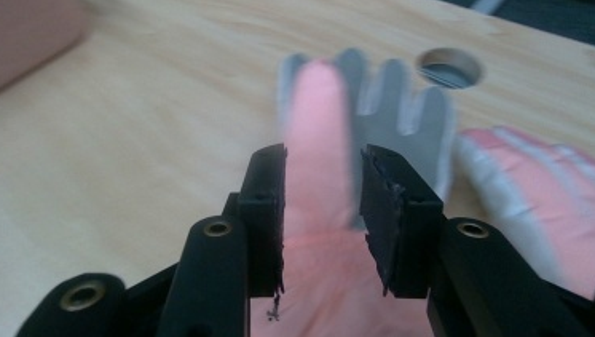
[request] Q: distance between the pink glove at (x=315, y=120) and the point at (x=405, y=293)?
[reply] 11.5 centimeters
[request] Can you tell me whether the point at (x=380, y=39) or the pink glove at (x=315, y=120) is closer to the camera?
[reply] The pink glove at (x=315, y=120)
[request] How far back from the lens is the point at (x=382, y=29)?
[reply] 30.7 centimeters
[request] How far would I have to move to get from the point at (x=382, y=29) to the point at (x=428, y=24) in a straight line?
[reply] 4.2 centimeters
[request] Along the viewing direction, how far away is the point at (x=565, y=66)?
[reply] 27.1 centimeters
